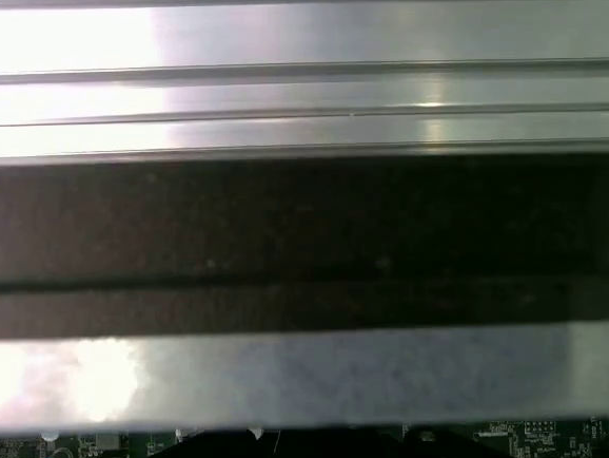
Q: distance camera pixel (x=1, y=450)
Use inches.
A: roughly 6.7 in
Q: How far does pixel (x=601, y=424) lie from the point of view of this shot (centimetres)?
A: roughly 18.0 cm
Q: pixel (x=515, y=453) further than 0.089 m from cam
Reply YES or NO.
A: YES
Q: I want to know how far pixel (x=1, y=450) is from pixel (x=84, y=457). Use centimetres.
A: roughly 3.5 cm
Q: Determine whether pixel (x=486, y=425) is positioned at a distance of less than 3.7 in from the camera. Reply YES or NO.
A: NO
